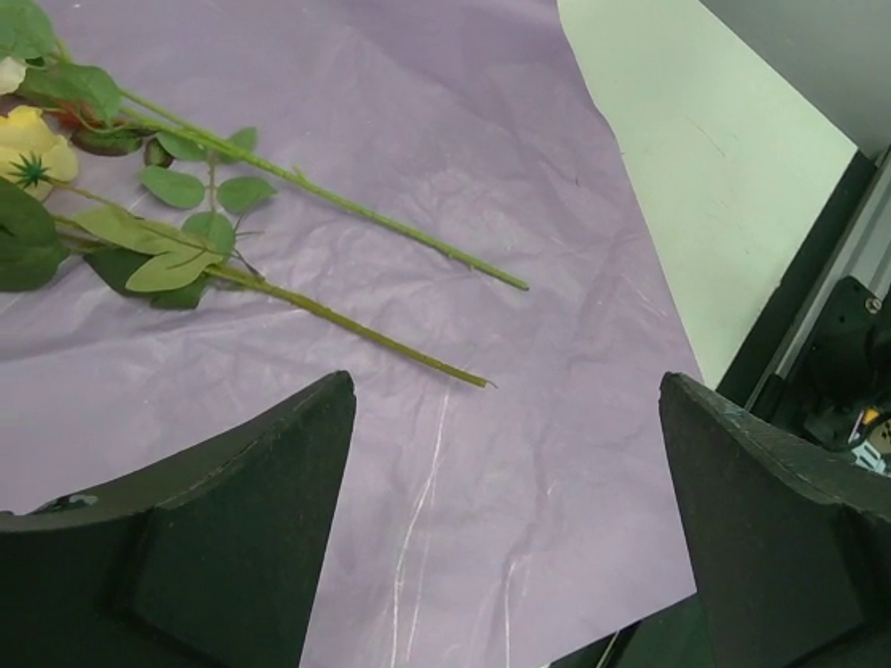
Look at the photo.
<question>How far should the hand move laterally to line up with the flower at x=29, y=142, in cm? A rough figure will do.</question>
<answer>28 cm to the left to line up with the flower at x=29, y=142.</answer>
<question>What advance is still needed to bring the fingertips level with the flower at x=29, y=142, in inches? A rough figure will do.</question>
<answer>9 in.</answer>
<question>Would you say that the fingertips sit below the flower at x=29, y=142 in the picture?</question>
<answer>Yes.</answer>
